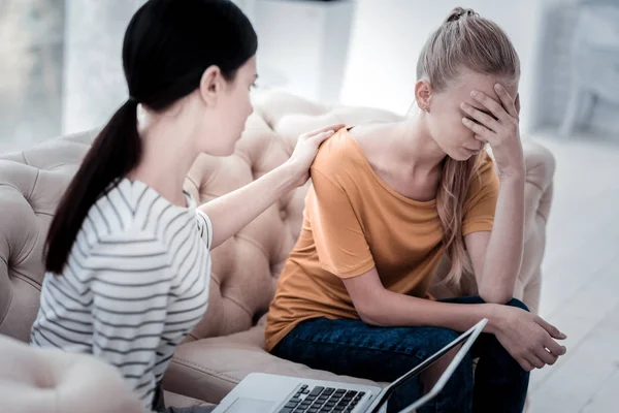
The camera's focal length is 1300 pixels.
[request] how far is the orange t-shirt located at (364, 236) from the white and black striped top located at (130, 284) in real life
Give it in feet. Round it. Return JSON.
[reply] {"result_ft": 2}
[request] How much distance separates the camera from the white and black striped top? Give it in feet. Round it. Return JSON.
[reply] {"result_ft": 6}
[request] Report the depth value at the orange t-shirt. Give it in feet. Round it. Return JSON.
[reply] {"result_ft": 8}
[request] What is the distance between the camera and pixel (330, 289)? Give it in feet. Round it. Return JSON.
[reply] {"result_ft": 8}
